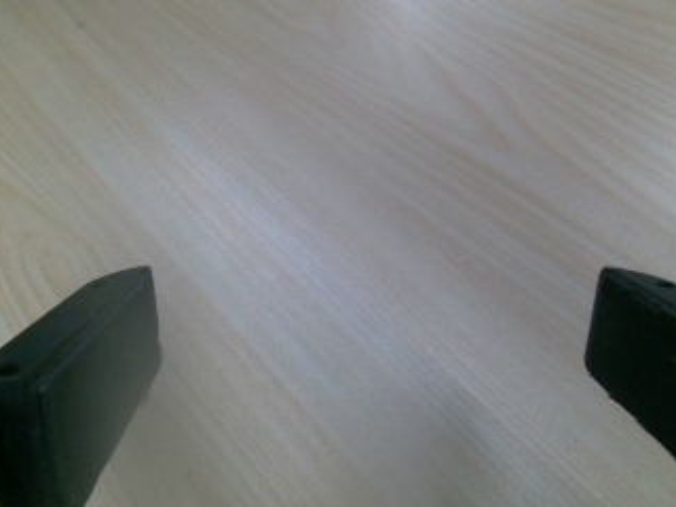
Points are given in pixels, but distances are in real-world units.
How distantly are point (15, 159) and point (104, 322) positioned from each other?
0.557 ft

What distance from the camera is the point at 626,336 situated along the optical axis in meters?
0.08

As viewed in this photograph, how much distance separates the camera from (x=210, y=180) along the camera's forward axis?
0.625 feet

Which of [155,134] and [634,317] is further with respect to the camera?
[155,134]

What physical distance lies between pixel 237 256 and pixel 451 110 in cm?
11.3

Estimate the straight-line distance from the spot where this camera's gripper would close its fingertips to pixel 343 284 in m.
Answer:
0.06

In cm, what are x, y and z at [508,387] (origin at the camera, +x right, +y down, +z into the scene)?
(5.6, 4.4, 15.1)

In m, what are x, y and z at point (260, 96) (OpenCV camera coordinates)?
(-0.035, -0.072, 0.210)

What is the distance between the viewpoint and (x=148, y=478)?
14.2 cm

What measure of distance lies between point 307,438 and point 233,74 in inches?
6.51

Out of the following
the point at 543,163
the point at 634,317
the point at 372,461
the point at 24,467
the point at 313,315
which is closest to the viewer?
the point at 24,467

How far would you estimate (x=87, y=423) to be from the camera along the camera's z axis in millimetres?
69

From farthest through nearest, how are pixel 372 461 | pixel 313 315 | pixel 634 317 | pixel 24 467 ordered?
1. pixel 313 315
2. pixel 372 461
3. pixel 634 317
4. pixel 24 467

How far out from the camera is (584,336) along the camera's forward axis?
6.20 inches

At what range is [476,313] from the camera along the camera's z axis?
0.16 m

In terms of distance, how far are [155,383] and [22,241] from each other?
8.4cm

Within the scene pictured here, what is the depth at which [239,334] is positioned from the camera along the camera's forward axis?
0.529ft

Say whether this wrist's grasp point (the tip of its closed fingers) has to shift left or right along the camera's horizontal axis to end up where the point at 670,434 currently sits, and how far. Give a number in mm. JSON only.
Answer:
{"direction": "right", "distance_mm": 48}

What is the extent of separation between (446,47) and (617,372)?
18.1 cm

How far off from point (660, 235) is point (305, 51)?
17.2 cm

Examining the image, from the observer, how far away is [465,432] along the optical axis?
0.477ft

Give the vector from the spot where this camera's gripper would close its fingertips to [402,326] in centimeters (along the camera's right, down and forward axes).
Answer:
(1.5, 1.9, 4.8)

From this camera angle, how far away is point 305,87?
21.2cm

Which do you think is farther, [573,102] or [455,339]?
[573,102]

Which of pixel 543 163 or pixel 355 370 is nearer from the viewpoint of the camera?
pixel 355 370

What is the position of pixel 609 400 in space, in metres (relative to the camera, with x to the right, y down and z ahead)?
(0.087, 0.047, 0.148)

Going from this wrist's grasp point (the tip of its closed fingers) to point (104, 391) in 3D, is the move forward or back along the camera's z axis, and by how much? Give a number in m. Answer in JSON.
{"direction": "back", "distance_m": 0.038}
